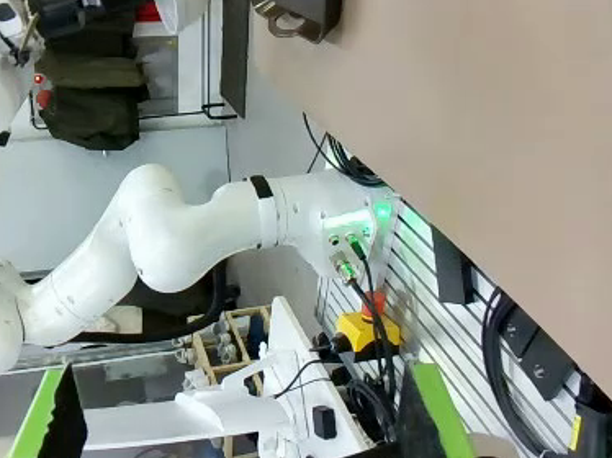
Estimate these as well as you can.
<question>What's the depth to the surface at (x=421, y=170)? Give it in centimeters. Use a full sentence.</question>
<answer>Measured from the camera, the surface at (x=421, y=170) is 56.5 centimeters away.</answer>
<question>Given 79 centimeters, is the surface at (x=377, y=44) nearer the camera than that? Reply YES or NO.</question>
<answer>YES</answer>
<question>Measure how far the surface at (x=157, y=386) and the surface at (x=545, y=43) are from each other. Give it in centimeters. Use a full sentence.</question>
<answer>The straight-line distance between the surface at (x=157, y=386) and the surface at (x=545, y=43) is 375.7 centimeters.</answer>
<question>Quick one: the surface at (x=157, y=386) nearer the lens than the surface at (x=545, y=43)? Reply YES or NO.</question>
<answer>NO</answer>
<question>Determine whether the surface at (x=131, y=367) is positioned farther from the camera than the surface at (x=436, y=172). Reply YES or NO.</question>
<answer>YES</answer>
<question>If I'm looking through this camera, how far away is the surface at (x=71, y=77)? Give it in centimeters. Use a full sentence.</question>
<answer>From where the picture was taken, the surface at (x=71, y=77) is about 398.3 centimeters away.</answer>
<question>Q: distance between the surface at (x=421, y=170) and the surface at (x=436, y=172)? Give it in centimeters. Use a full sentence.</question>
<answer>The distance from the surface at (x=421, y=170) to the surface at (x=436, y=172) is 2.7 centimeters.</answer>
